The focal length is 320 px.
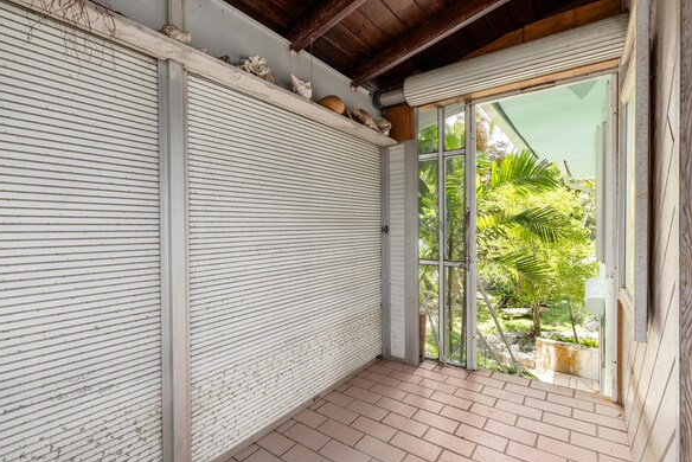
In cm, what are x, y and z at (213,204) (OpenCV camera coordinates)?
(-80, -16, 198)

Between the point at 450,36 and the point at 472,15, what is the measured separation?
0.65 meters

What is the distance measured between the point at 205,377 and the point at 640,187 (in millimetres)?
2421

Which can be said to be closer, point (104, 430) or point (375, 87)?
point (104, 430)

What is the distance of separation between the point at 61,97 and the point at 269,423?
225cm

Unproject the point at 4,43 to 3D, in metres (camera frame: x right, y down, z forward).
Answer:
(-1.32, -0.73, 1.29)

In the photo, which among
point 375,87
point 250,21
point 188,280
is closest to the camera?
point 188,280

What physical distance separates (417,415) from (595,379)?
479 centimetres

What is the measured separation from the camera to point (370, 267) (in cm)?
342

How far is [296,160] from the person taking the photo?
101 inches

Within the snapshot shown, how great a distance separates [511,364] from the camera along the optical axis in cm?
484

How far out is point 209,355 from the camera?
1.94 m

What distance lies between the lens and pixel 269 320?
2.32m

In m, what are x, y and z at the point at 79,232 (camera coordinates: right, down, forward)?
(-1.18, 0.01, 1.46)

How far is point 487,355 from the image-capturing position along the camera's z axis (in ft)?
11.8

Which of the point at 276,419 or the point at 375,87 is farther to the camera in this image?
the point at 375,87

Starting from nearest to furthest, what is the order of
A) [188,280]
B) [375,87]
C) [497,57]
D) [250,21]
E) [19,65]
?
[19,65] → [188,280] → [250,21] → [497,57] → [375,87]

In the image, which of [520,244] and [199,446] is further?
[520,244]

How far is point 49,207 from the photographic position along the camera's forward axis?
1.38 m

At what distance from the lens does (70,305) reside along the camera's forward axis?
1.44 m

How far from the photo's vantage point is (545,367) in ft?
18.8

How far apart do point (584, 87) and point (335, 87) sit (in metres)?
2.18

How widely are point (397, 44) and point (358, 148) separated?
0.97m
